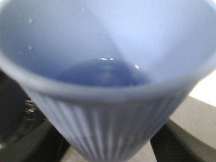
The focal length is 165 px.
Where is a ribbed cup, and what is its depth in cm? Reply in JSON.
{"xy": [105, 101], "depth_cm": 5.0}
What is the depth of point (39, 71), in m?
0.09
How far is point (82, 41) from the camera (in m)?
0.11
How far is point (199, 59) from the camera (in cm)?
7.4
